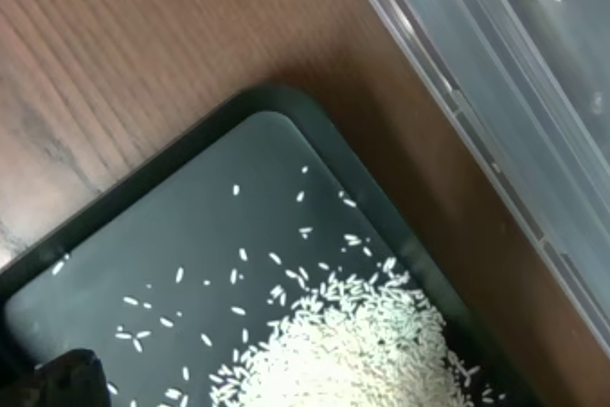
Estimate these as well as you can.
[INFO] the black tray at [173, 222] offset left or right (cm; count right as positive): -8.9
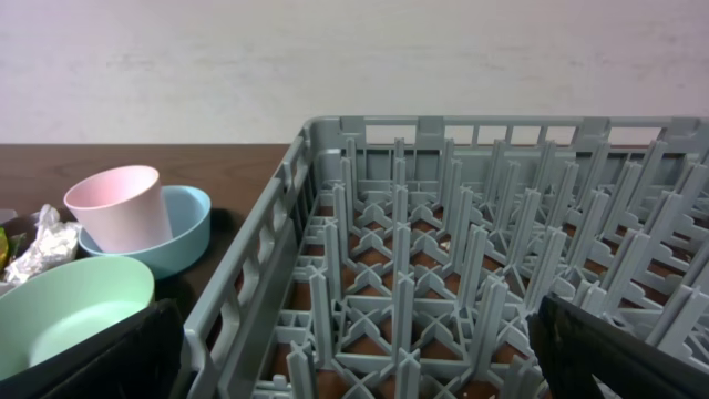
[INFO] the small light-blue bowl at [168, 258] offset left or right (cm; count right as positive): -17.2
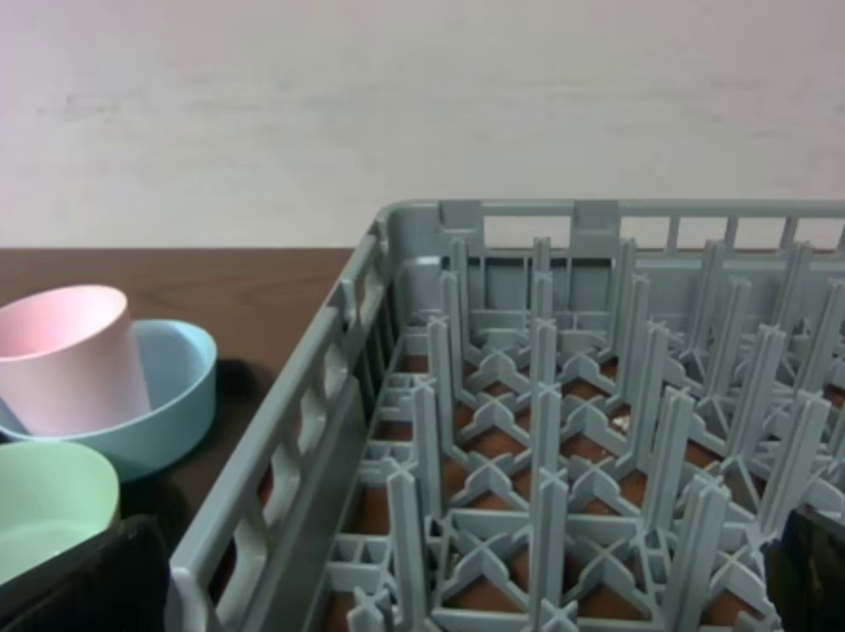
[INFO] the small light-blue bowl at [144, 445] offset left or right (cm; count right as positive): -17.2
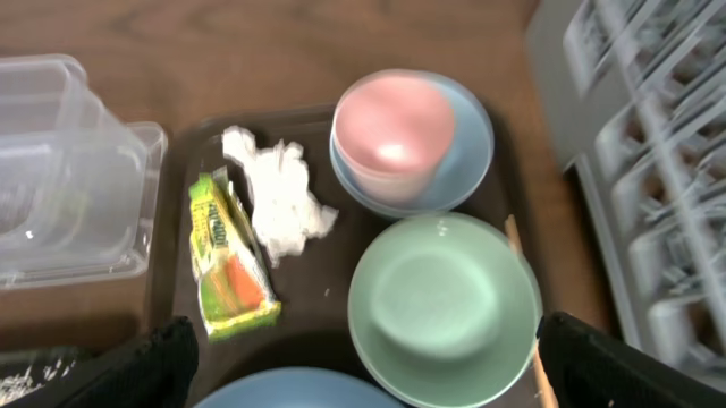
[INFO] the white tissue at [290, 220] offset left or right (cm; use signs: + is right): -5.8
